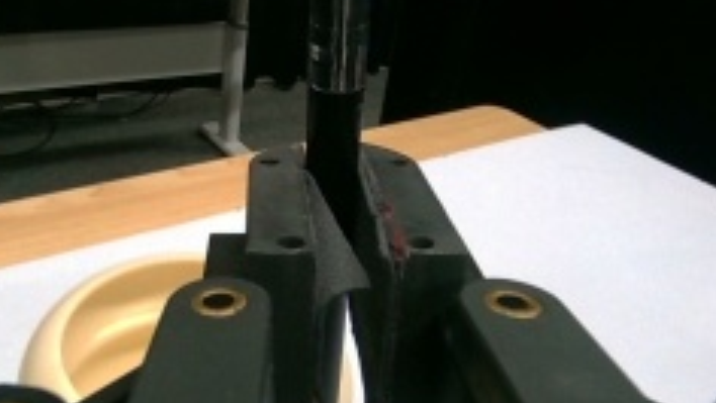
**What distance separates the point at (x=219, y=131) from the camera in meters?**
1.96 metres

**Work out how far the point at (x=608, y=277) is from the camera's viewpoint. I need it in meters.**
0.46 metres

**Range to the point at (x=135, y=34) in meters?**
1.67 metres

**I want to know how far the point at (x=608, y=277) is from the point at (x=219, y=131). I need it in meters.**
1.64 metres

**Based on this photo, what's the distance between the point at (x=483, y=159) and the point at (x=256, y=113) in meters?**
1.74 metres

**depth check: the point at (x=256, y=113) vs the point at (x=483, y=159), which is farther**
the point at (x=256, y=113)

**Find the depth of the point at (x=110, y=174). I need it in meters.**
1.77 metres

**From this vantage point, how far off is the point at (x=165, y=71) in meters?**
1.77 metres

